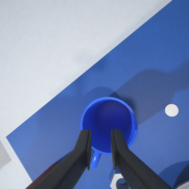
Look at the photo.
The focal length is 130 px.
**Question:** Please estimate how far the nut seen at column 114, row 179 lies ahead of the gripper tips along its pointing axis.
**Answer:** Along where the gripper points, the separation between its tips and the nut seen at column 114, row 179 is 4.8 cm.

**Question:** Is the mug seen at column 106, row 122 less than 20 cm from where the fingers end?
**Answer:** yes

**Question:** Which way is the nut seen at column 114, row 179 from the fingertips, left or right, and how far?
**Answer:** The off-center distance of the nut seen at column 114, row 179 from the gripper centerline is 2.3 cm to the right.

